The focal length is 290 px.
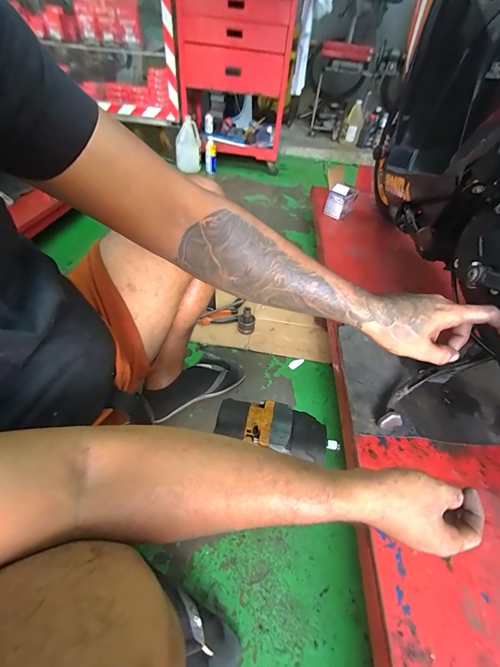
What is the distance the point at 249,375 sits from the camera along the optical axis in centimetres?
79.0

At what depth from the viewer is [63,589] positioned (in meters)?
0.153

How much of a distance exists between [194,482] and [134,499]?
4.4 cm

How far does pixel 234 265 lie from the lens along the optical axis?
1.056ft

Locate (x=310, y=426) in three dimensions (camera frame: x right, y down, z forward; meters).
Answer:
(0.083, 0.127, 0.402)

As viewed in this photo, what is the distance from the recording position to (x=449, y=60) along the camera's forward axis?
0.789 m

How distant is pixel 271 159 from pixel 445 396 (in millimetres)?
1878

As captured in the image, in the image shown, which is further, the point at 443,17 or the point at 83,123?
the point at 443,17

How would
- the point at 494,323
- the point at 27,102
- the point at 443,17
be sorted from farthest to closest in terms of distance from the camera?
the point at 443,17
the point at 494,323
the point at 27,102

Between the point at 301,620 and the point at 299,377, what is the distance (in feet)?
1.567

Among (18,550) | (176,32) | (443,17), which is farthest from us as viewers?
(176,32)

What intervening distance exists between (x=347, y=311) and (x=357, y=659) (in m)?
0.512

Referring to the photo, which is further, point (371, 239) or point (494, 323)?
point (371, 239)

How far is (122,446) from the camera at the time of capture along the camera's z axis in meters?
0.234

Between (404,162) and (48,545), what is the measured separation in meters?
1.150

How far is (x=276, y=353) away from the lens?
847 mm

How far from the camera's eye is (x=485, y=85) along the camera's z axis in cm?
74.7

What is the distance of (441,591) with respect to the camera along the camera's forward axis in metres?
0.380

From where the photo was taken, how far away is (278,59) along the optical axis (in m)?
1.586

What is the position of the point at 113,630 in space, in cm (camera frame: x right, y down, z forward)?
(-6.6, 14.3, 14.2)

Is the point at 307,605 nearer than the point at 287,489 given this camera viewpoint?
No

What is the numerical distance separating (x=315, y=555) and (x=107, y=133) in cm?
66.0

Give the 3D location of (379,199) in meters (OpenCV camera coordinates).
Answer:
(0.567, -0.586, 1.282)
